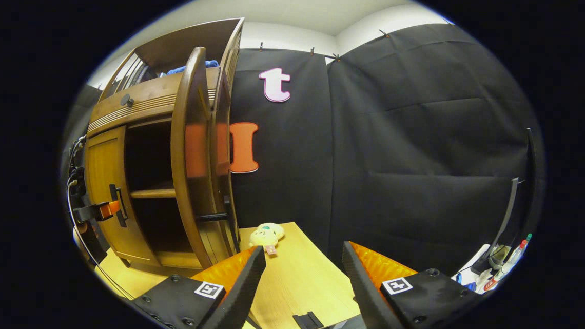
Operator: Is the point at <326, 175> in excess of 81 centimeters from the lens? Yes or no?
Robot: Yes.
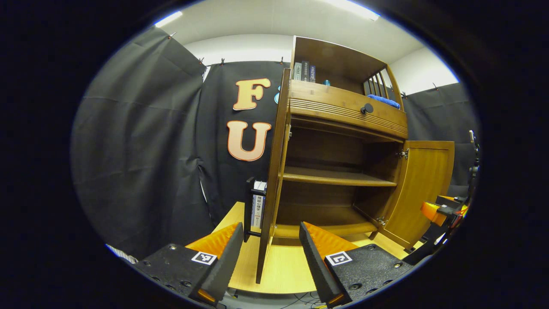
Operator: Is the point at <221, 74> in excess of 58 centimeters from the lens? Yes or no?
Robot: No.
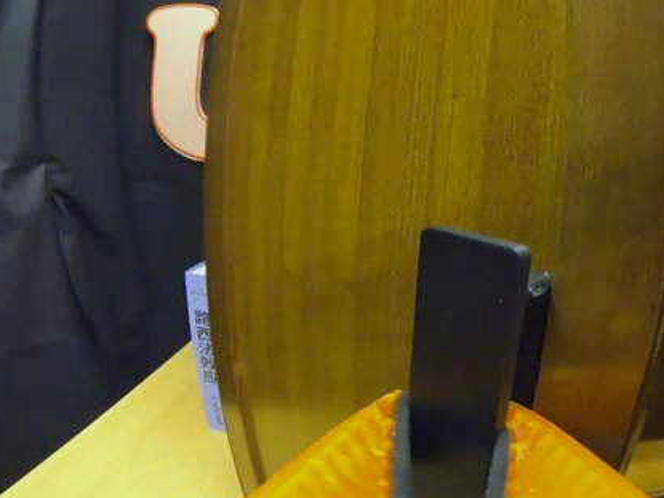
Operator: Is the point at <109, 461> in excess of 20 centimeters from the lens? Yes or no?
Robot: Yes.
